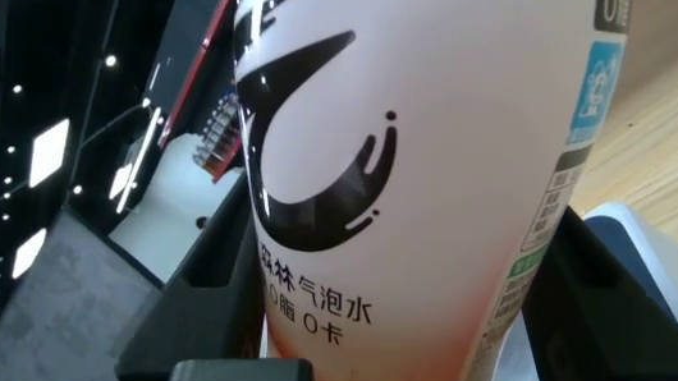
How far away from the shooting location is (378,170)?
6.0 centimetres

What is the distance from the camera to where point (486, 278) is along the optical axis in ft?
0.23

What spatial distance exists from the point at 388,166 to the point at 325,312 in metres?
0.03

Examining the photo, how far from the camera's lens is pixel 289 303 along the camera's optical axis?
0.08 meters

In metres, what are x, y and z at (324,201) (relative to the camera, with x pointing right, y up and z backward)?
(-0.002, -0.002, -0.065)

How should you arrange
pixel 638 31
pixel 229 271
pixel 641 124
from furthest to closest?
pixel 638 31 → pixel 641 124 → pixel 229 271

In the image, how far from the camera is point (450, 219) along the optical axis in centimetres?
6.3

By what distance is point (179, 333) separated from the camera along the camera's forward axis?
0.235 feet

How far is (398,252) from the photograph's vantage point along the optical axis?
2.58 inches

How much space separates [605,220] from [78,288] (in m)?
0.73

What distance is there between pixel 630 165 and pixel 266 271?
242mm

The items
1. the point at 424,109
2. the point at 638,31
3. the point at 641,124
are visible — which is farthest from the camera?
the point at 638,31

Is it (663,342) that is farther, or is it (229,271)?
(229,271)

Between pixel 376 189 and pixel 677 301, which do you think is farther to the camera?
pixel 677 301

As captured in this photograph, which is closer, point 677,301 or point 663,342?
point 663,342

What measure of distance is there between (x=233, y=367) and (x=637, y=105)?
0.966 ft

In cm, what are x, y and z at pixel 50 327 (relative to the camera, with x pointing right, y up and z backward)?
(-46.7, -22.3, -70.6)

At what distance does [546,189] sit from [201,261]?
0.219ft

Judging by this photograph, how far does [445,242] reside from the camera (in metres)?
0.07

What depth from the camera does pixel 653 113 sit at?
0.24 metres

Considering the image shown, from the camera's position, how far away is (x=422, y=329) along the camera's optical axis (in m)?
0.07

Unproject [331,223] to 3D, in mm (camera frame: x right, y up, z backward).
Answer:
(-1, -5, -66)

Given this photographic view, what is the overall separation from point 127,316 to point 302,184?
2.238 ft
